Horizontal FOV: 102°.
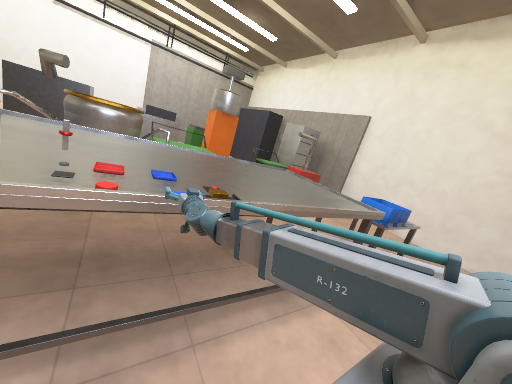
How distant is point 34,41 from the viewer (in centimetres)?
651.7

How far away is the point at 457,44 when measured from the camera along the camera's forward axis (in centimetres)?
428.3

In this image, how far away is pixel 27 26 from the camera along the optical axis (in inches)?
249.77

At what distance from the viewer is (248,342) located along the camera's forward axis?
51.69 inches

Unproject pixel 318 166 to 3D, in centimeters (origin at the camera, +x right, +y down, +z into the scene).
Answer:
(204.4, -83.4, 676.9)

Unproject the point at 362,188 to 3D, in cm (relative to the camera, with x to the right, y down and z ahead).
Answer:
(289.2, -9.5, 562.1)

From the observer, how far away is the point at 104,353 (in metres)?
1.041

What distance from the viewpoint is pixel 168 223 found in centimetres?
241.8

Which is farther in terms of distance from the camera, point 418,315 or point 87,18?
point 87,18

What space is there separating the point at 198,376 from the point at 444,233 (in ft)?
16.892

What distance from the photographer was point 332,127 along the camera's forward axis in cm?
646.8

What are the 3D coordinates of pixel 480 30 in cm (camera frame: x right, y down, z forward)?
(436.2, -313.8, 402.2)

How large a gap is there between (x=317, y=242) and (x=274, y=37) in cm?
834.2

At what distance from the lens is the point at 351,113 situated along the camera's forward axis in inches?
239.86

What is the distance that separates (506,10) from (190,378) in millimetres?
6866

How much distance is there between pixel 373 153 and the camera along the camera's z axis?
17.940ft

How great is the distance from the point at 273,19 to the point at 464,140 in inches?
226.04

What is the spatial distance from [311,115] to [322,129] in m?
0.801

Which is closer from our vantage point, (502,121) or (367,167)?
(502,121)

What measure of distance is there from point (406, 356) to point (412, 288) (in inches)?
4.22

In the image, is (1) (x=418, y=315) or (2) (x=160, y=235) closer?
(1) (x=418, y=315)

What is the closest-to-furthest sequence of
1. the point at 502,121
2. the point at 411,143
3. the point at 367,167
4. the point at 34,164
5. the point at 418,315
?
the point at 418,315
the point at 34,164
the point at 502,121
the point at 411,143
the point at 367,167

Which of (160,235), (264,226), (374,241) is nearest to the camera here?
(374,241)
